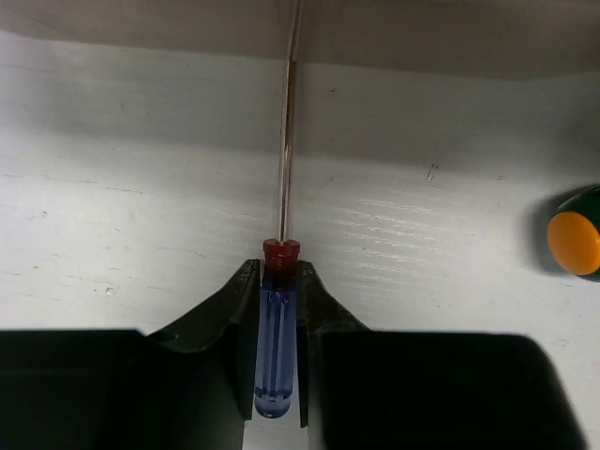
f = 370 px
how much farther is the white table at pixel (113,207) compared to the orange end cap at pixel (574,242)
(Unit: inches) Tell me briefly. by 1.2 in
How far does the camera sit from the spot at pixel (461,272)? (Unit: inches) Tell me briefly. Close to 5.8 in.
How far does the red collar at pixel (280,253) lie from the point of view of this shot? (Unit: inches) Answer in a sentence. I'd say 5.5 in.
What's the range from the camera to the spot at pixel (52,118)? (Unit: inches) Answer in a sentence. I'd estimate 5.6 in.
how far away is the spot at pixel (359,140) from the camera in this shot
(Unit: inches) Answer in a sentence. The depth is 5.4 in.
